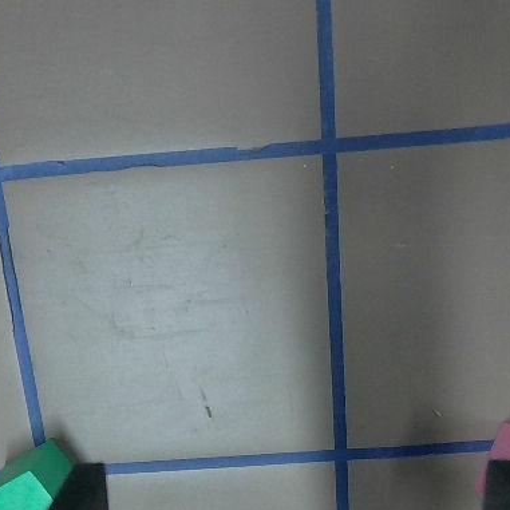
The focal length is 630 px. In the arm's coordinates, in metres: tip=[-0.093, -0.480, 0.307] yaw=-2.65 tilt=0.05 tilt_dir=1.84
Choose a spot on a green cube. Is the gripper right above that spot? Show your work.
Green cube: at (18, 498)
Spot straight below the gripper: (278, 267)
Gap right in the picture ≈ -0.191 m
Gap up in the picture ≈ -0.158 m
Picture right, in the arm's axes = (cos(yaw), sin(yaw)) = (cos(-2.65), sin(-2.65)) = (-0.882, -0.472)
Picture up, in the arm's axes = (-sin(yaw), cos(yaw)) = (0.472, -0.882)
Move = gap right · picture right + gap up · picture up = -0.191 · (-0.882, -0.472) + (-0.158) · (0.472, -0.882) = (0.094, 0.230) m
Goal = tip + move = (-0.093, -0.480) + (0.094, 0.230) = (0.001, -0.250) m
Length of the move = √(0.094² + 0.230²) = 0.248 m
Lined up (within 0.02 m)? 0.248 ≥ 0.02, so no
